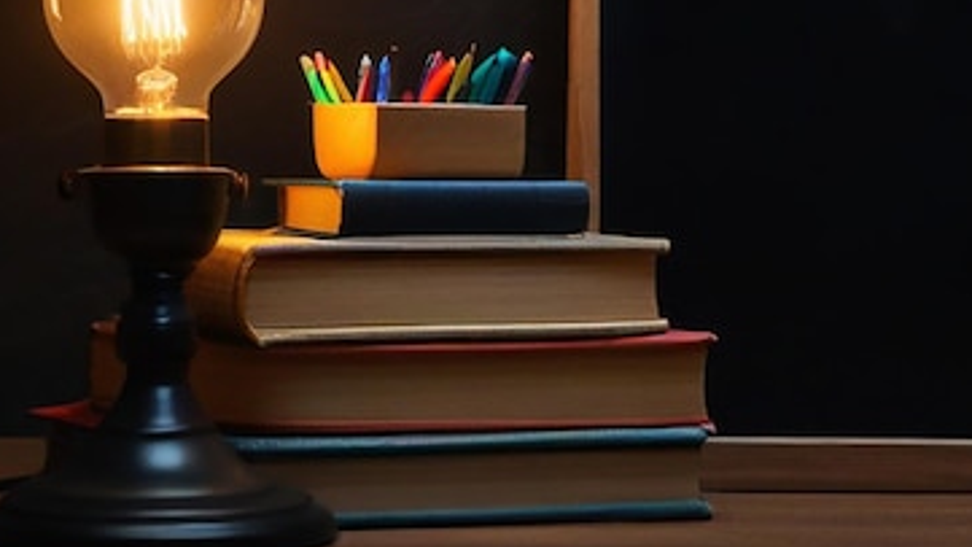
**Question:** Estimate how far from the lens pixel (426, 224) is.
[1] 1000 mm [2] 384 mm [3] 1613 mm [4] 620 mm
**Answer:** 3

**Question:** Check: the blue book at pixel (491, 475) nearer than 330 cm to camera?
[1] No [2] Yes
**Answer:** 2

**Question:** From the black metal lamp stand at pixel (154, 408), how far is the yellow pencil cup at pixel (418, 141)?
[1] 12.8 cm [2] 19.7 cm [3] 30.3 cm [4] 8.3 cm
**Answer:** 2

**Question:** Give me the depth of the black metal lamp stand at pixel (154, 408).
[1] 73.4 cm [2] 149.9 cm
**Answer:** 2

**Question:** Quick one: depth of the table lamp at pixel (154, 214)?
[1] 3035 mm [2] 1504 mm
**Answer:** 2

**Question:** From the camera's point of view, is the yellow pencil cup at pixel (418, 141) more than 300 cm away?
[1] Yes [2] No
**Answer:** 2

